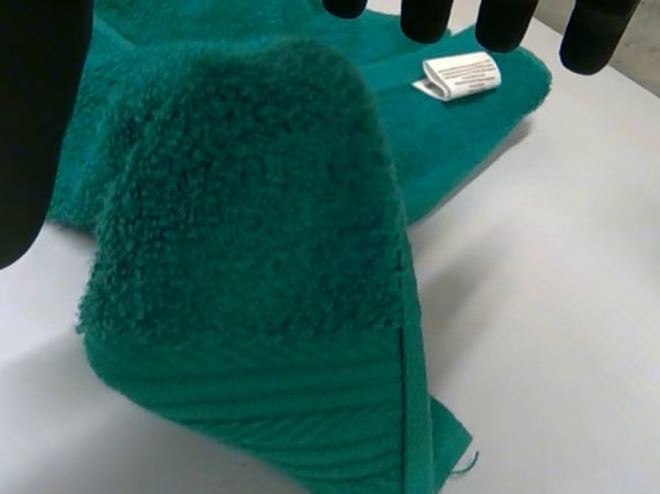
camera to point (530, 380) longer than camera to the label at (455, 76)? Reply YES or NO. NO
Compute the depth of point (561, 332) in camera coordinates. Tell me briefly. Approximately 23.4 cm.
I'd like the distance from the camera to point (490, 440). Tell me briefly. Roughly 18.4 cm from the viewpoint.
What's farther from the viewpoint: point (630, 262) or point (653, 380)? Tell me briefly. Point (630, 262) lies farther out.
